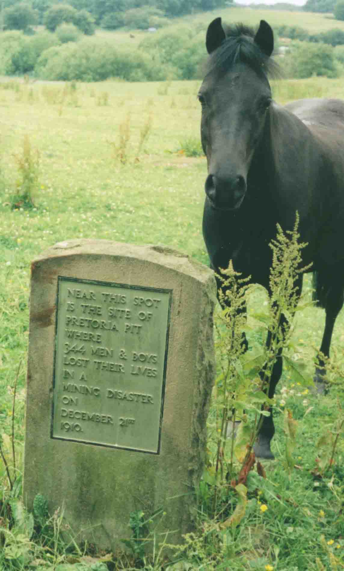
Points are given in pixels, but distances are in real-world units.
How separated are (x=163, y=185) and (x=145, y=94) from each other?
16.5 m

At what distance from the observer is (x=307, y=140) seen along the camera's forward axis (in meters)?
4.38

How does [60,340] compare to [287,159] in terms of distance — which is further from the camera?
[287,159]

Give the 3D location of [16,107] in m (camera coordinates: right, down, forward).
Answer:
(-4.86, -5.55, 19.27)

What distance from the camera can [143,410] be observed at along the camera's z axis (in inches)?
114

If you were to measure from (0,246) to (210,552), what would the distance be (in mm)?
5191

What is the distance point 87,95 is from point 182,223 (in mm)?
17438

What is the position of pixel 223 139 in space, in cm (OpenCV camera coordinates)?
(28, -80, 339)

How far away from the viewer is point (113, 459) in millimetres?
2932

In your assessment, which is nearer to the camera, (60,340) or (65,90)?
(60,340)

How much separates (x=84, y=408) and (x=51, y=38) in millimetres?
49572

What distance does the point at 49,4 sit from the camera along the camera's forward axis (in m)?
60.7

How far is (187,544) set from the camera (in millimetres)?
2807

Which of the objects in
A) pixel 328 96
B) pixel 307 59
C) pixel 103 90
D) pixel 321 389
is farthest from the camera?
pixel 307 59

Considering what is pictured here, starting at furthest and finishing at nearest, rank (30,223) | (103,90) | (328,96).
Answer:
(103,90)
(328,96)
(30,223)

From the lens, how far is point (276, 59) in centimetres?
383

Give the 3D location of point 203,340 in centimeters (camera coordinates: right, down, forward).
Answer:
(14, 25, 277)

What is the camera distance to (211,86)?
3.58 metres

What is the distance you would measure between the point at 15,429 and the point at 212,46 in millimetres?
2663

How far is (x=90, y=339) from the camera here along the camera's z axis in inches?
113

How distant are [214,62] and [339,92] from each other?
871 inches

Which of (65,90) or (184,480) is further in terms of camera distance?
(65,90)

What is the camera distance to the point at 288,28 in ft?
156
